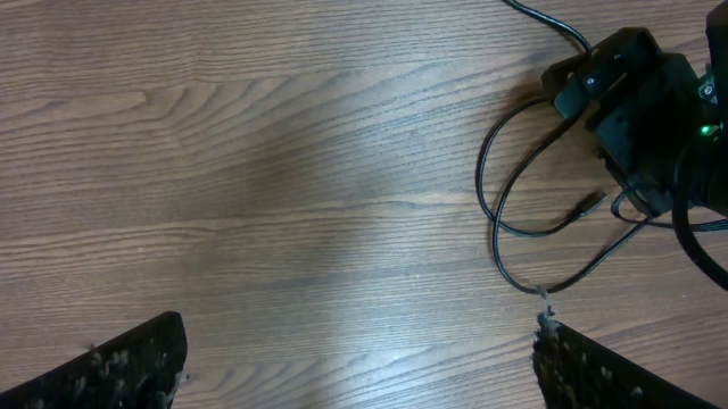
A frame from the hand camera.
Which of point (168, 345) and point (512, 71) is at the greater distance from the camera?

point (512, 71)

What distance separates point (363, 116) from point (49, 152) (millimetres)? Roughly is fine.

293

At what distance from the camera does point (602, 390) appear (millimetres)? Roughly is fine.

70

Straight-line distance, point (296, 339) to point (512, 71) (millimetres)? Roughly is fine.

339

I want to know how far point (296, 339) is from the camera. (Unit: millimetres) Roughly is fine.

382

